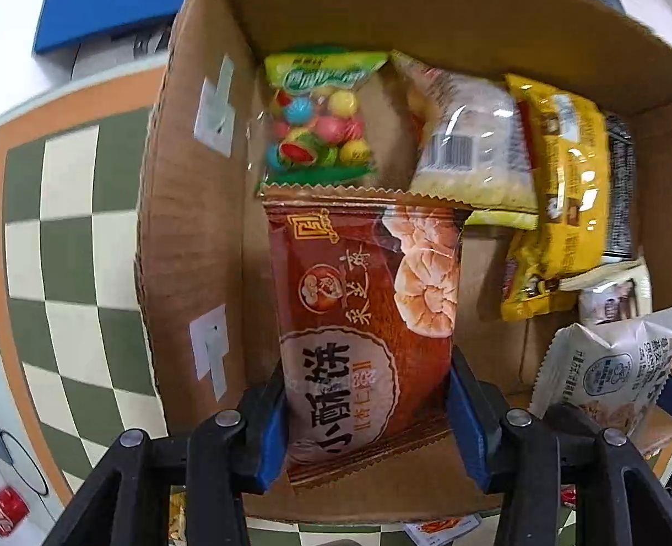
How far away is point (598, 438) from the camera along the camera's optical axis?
0.179 feet

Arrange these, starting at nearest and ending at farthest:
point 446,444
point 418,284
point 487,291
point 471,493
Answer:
1. point 418,284
2. point 471,493
3. point 446,444
4. point 487,291

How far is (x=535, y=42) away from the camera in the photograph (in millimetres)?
134

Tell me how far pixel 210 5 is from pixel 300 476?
182 mm

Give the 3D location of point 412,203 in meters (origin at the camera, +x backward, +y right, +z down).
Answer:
(-0.081, 0.019, -0.017)

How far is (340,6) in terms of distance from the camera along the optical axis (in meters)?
0.132

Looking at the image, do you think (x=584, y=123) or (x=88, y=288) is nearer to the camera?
(x=584, y=123)

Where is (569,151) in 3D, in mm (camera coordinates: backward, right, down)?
(-151, 132, -69)

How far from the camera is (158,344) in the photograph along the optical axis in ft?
0.365

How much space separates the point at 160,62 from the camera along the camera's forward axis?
0.627 feet

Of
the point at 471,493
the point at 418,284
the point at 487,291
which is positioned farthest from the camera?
the point at 487,291

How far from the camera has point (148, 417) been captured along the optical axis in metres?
0.226

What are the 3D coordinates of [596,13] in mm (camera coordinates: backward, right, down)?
(-92, 126, -130)

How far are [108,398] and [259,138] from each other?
24.1 centimetres

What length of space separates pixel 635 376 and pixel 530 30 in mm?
176

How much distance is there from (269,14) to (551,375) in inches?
8.12

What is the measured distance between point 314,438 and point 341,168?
13.8 cm

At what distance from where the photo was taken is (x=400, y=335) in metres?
0.082

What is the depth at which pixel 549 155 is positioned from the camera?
15.5cm

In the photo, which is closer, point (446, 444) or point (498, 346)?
point (446, 444)

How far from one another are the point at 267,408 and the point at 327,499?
0.082 m

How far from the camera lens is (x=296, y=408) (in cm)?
8.0

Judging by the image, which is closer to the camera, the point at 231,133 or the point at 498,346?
the point at 231,133
